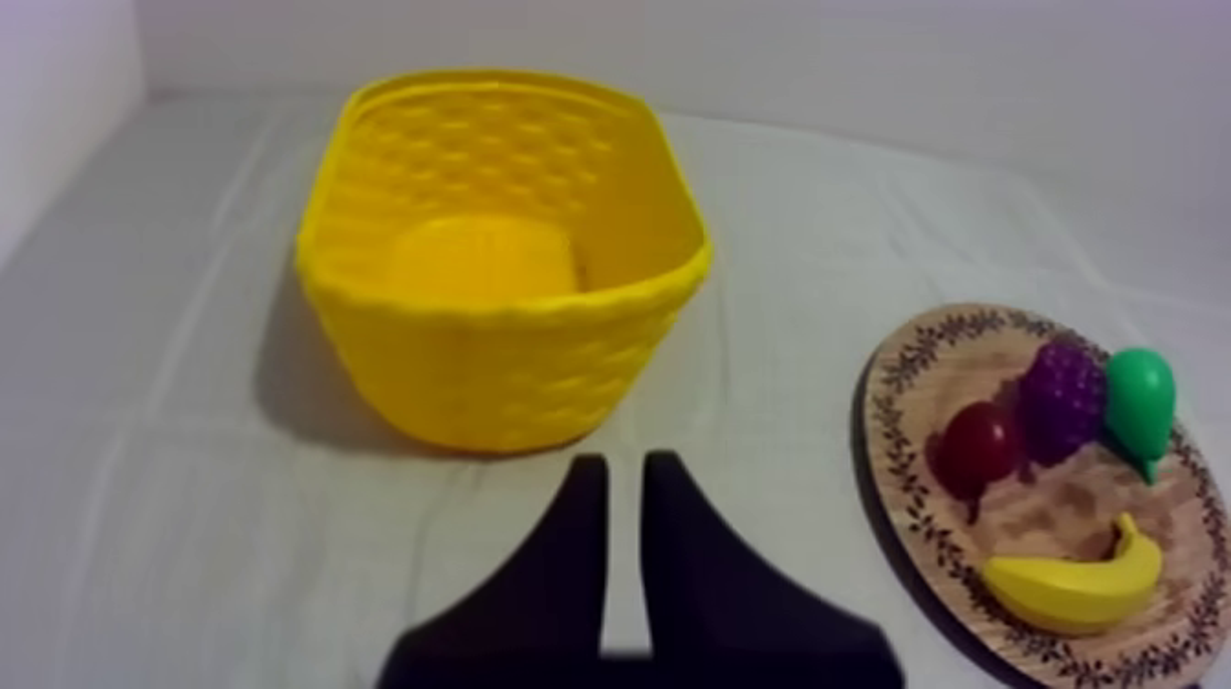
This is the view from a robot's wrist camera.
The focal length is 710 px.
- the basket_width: 183 millimetres
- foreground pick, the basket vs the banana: the banana
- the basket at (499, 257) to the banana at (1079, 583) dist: 407 millimetres
